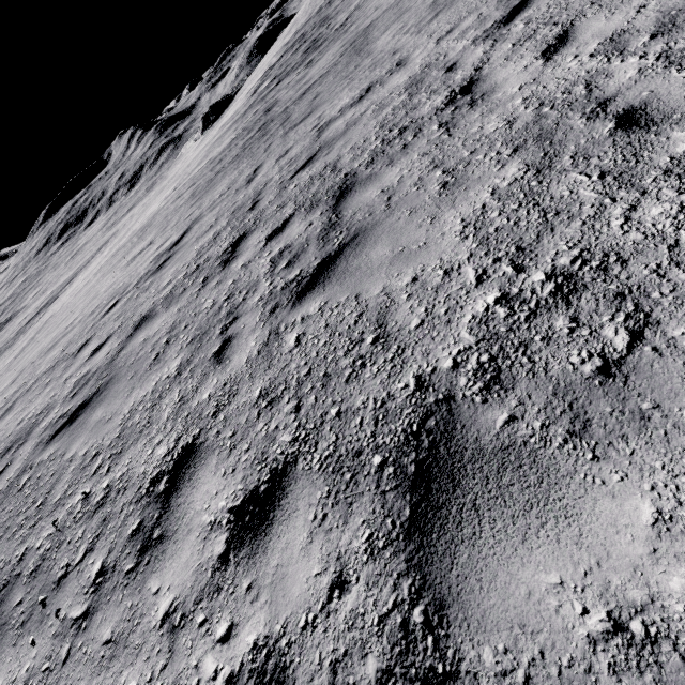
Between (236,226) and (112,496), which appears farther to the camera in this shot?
(236,226)

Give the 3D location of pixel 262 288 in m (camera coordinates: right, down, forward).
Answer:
(-0.98, -0.66, 4.20)

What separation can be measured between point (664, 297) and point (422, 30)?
1000 cm

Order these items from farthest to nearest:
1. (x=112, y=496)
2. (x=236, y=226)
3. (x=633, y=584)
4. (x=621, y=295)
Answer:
(x=236, y=226)
(x=112, y=496)
(x=621, y=295)
(x=633, y=584)

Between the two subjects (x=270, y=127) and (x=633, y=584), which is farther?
(x=270, y=127)

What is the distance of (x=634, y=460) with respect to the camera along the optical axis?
1.38m

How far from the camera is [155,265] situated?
8102 mm

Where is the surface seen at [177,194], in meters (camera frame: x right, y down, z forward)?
(-7.38, -6.61, 15.28)

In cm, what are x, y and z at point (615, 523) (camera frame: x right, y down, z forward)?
(103, 68, 129)

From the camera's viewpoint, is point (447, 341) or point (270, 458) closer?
point (447, 341)

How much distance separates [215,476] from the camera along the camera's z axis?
8.45 ft

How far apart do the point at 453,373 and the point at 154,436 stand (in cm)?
294

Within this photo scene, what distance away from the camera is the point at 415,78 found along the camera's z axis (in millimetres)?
6328

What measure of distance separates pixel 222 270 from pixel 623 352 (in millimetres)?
5118

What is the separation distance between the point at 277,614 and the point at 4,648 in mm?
2595

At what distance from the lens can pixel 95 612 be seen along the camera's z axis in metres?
2.36

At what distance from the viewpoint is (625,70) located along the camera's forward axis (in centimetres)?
304

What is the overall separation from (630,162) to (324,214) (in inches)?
127

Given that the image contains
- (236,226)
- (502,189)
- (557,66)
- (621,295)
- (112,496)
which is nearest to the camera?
(621,295)

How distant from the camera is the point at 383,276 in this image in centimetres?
304

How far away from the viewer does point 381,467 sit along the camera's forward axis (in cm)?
193

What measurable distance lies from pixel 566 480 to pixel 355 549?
1.03 m

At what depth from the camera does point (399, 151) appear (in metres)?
4.63
